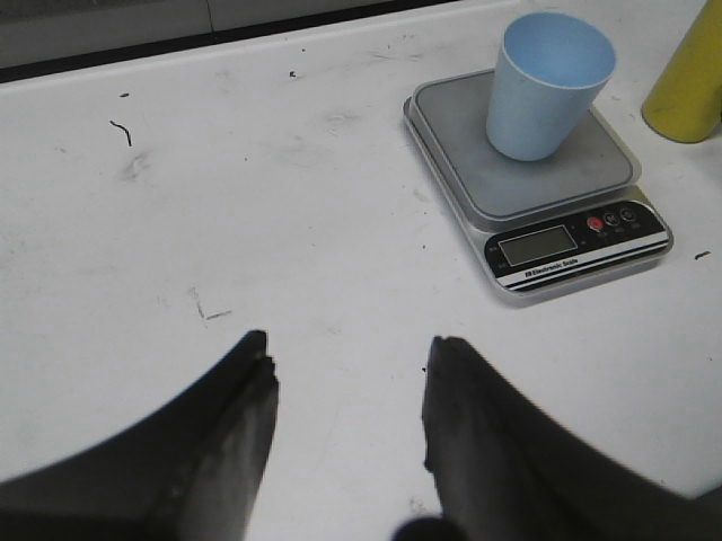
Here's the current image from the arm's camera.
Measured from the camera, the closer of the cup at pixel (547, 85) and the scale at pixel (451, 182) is the cup.
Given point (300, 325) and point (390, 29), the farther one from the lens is point (390, 29).
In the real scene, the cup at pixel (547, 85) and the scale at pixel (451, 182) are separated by 10 centimetres, point to point.
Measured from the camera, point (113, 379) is 35 centimetres away.
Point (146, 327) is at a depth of 37 centimetres.
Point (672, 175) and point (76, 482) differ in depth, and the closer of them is point (76, 482).
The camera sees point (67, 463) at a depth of 7 centimetres.
